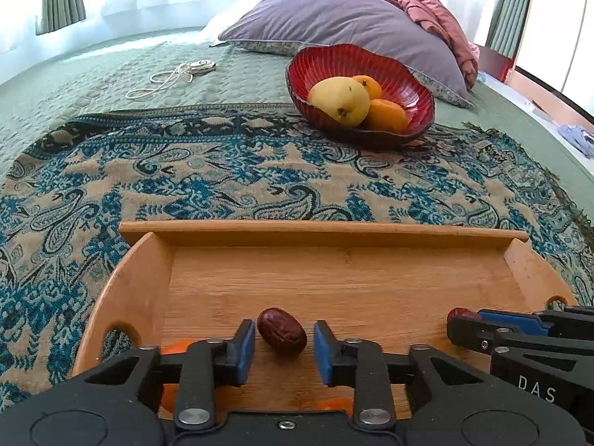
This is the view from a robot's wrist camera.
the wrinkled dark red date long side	3.2 centimetres.
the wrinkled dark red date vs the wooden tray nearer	The wrinkled dark red date.
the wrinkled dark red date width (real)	2.1 centimetres.
